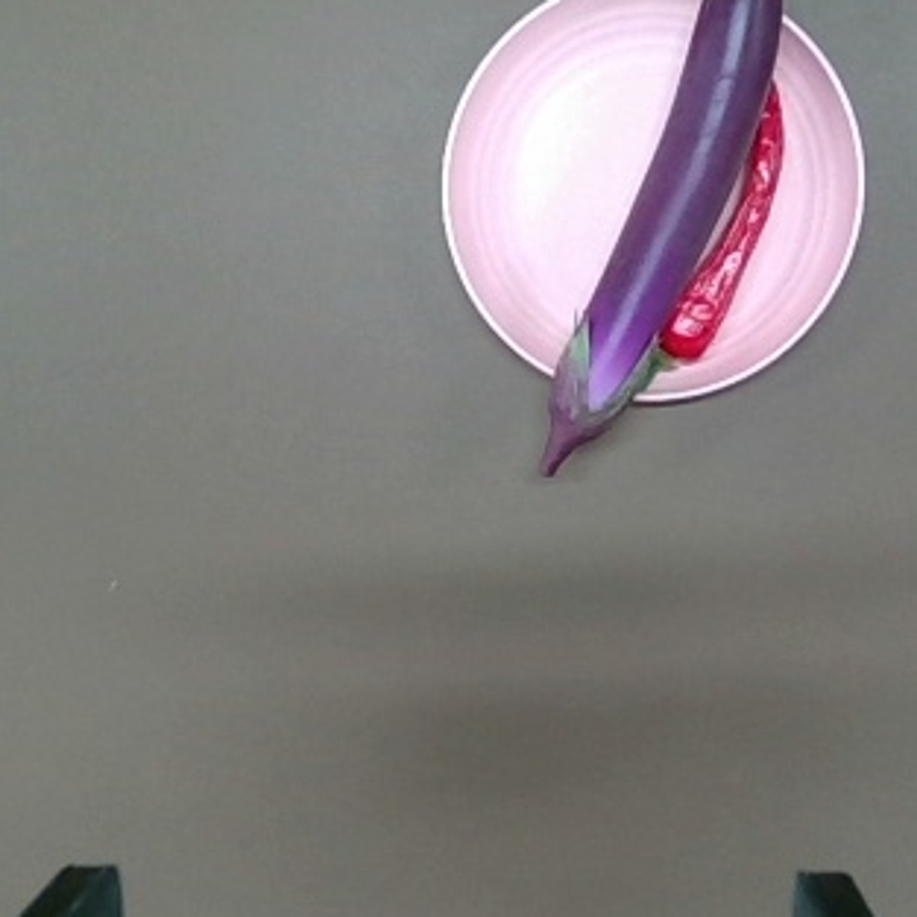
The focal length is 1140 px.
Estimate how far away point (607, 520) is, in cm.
57.3
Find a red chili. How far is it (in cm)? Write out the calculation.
Position in the image: (695, 320)
Edges: (678, 360), (781, 124)
Apparent span = sqrt((781 - 678)^2 + (360 - 124)^2) = 257 px
Actual span ≈ 11.8 cm
Depth = focal length * actual span / apparent span = 1140 * 11.8 / 257 = 52.3 cm
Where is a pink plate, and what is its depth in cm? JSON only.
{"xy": [561, 115], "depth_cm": 54.5}
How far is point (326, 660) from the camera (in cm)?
59.2
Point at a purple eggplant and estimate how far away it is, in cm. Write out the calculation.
Position in the image: (613, 358)
Edges: (634, 201), (713, 232)
Apparent span = sqrt((713 - 634)^2 + (232 - 201)^2) = 85 px
Actual span ≈ 3.7 cm
Depth = focal length * actual span / apparent span = 1140 * 3.7 / 85 = 49.6 cm
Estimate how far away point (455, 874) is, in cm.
60.2
